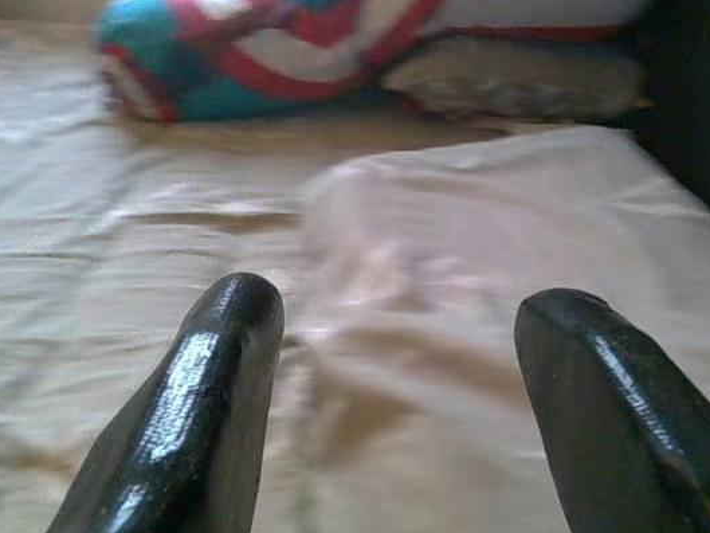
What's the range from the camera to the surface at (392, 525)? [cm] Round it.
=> about 27 centimeters
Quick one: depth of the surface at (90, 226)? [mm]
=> about 632 millimeters
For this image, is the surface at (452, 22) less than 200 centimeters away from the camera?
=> yep
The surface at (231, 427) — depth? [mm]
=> about 65 millimeters
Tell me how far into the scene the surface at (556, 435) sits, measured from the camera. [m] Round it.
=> about 0.09 meters
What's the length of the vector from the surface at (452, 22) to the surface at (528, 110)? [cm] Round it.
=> about 19 centimeters
